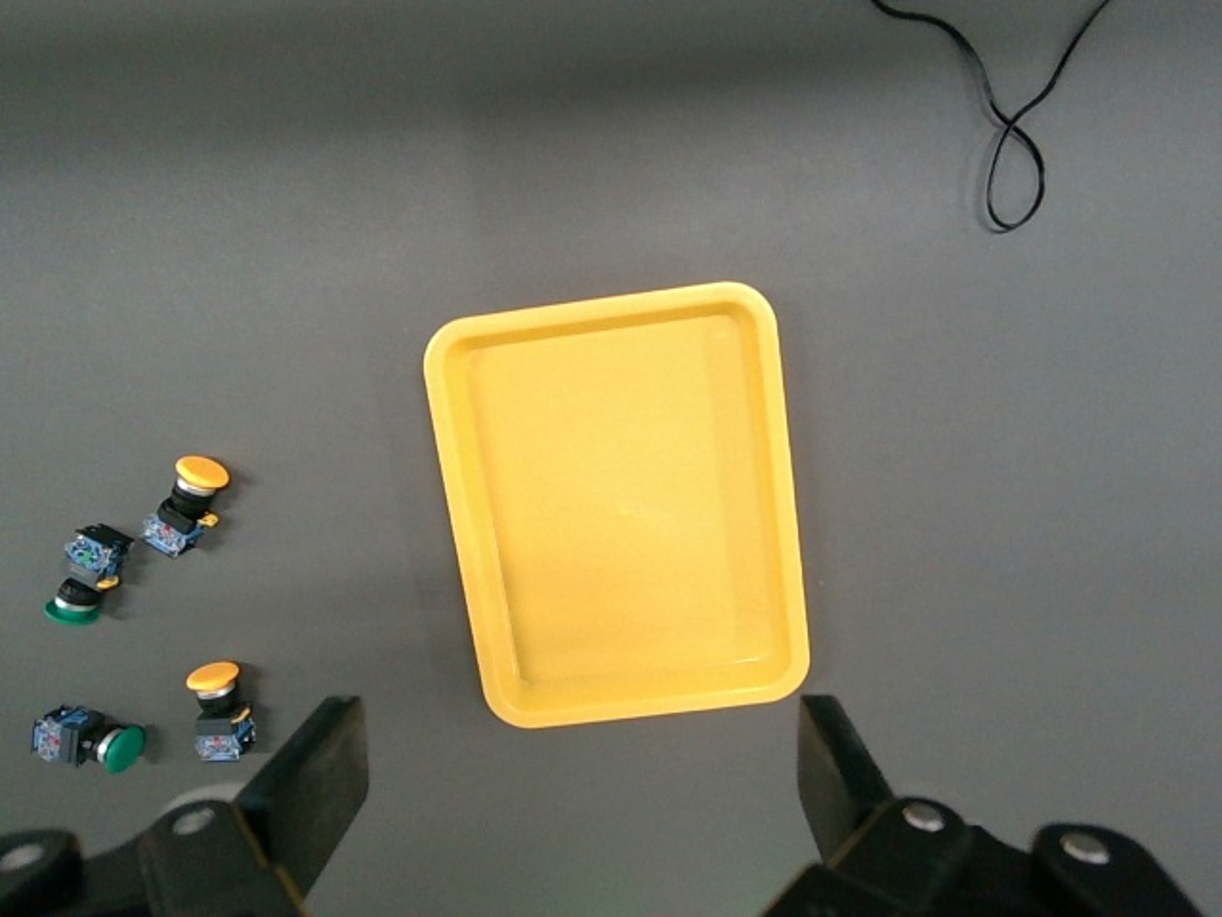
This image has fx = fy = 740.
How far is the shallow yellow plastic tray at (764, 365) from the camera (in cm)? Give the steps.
Actual span ≈ 33.9 cm
Opposite edges: (594, 299), (646, 717)
Apparent span = √((646 − 594)² + (717 − 299)²) = 421 px
Distance from the camera = focal length × actual span / apparent span = 740 × 33.9 / 421 = 59.6 cm
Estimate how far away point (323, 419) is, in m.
0.599
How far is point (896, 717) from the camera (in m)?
0.625
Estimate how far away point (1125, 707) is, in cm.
61.6
